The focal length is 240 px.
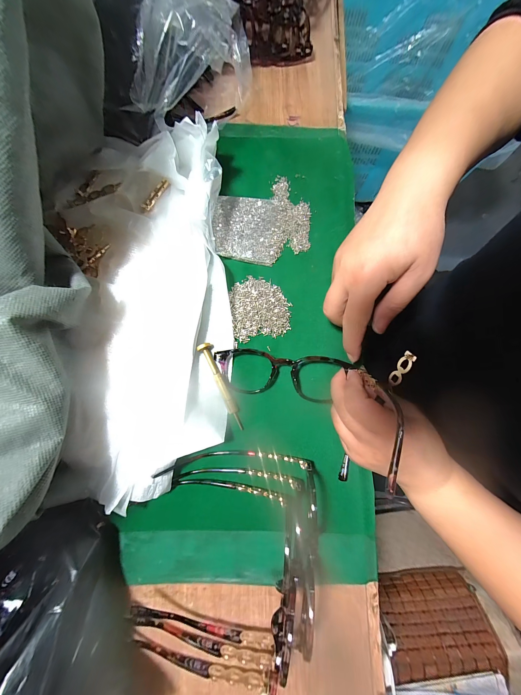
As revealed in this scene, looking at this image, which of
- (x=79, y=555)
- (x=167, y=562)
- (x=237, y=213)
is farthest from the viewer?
(x=237, y=213)

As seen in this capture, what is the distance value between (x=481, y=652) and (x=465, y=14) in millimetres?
1677

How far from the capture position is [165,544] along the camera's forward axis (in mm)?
225

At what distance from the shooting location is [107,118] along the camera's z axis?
0.254 m

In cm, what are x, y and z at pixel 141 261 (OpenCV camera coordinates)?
(-12.3, -8.9, 24.5)

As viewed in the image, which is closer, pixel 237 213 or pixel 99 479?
pixel 99 479

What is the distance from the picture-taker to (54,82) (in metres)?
0.196

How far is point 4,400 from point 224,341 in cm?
17.0

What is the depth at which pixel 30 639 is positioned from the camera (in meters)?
0.161

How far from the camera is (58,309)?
16.7 cm

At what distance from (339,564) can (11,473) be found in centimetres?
26.7

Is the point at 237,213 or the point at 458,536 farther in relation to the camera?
the point at 237,213

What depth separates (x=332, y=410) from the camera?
0.223 m

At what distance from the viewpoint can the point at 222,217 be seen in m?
0.274

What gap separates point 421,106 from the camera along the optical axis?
576 millimetres

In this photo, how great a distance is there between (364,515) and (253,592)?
0.406ft

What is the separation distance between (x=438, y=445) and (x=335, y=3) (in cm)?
63.6

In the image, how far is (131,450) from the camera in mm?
211

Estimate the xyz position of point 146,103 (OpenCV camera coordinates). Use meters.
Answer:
(-0.118, -0.254, 0.246)

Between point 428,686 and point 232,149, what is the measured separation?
1.079 meters

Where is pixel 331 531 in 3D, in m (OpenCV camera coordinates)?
(0.067, 0.174, 0.224)

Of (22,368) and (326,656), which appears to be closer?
(22,368)

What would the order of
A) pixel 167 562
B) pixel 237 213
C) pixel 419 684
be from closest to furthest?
pixel 167 562 → pixel 237 213 → pixel 419 684
